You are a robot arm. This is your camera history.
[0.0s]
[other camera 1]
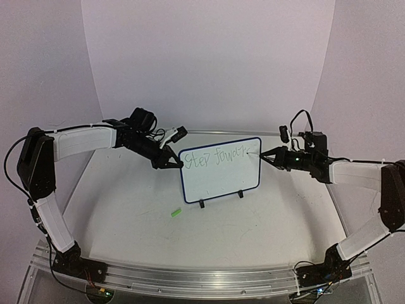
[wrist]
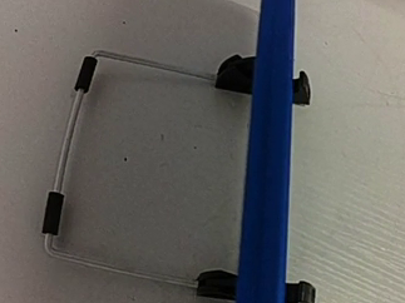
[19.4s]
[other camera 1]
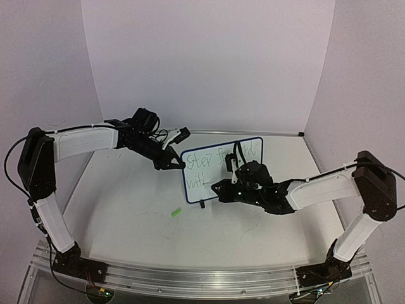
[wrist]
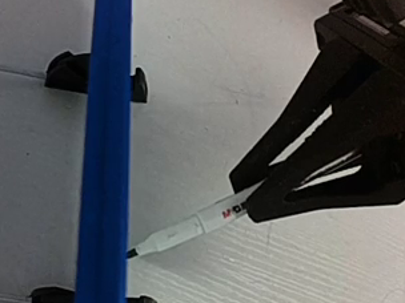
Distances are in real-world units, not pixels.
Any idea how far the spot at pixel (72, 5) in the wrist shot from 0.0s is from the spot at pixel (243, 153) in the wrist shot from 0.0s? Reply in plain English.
Around 201 mm, point to point.
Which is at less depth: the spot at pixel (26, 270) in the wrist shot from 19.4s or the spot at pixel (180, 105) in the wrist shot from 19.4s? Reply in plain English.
It looks like the spot at pixel (26, 270) in the wrist shot from 19.4s is nearer.
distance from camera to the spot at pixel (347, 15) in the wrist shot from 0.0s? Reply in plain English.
392 mm, roughly.
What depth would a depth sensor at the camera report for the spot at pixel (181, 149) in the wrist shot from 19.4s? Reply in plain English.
Close to 330 mm.
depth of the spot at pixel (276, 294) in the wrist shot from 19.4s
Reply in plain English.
310 mm from the camera.
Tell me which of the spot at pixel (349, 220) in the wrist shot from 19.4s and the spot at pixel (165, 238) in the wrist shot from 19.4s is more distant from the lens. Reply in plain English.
That would be the spot at pixel (349, 220) in the wrist shot from 19.4s.
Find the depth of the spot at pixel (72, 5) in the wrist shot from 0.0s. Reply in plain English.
Looks like 353 mm.
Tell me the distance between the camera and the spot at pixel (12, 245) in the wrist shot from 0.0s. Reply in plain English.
260 mm.
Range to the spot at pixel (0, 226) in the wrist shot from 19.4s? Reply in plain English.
The depth is 251 mm.
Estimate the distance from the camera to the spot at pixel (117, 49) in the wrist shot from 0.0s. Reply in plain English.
Its depth is about 337 mm.
